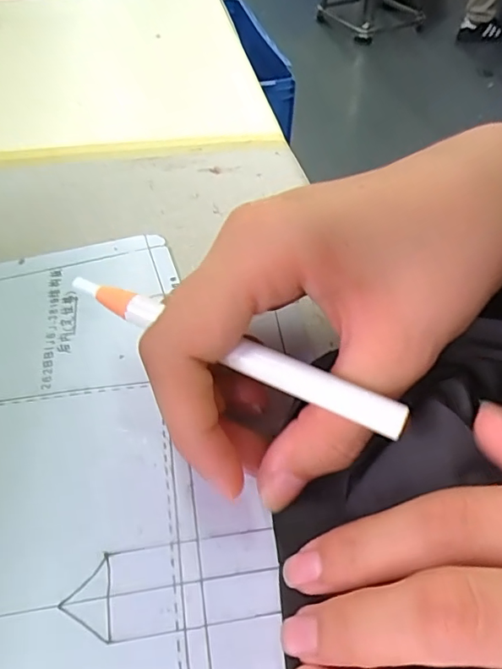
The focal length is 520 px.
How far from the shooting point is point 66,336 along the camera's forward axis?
20.0 centimetres

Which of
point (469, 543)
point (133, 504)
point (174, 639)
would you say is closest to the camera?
point (469, 543)

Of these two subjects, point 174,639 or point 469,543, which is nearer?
point 469,543

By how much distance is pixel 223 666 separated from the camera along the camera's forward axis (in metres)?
0.134

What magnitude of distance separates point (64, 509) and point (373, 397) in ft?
0.324

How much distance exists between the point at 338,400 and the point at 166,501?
63 mm

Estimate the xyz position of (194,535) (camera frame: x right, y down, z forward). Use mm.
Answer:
(-17, 59, 155)

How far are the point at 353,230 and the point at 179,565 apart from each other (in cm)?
10.5

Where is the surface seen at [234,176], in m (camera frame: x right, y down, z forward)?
(-0.009, -0.084, 0.276)

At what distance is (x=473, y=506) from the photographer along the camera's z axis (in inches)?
4.63

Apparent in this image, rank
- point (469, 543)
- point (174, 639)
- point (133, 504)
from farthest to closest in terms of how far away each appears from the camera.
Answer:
point (133, 504) > point (174, 639) > point (469, 543)

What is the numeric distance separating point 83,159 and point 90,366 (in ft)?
0.454

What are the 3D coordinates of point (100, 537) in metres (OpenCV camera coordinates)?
(-0.044, 0.060, 0.153)

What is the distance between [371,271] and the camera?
0.139m

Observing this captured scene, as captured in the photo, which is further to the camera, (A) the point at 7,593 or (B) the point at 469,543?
(A) the point at 7,593

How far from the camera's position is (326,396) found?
140mm

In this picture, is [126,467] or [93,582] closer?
[93,582]

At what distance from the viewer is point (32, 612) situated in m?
0.140

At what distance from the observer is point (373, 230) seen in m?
0.138

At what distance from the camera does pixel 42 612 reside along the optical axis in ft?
0.460

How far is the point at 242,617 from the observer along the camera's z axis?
0.463ft

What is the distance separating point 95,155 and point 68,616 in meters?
0.222

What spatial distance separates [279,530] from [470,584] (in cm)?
6.5
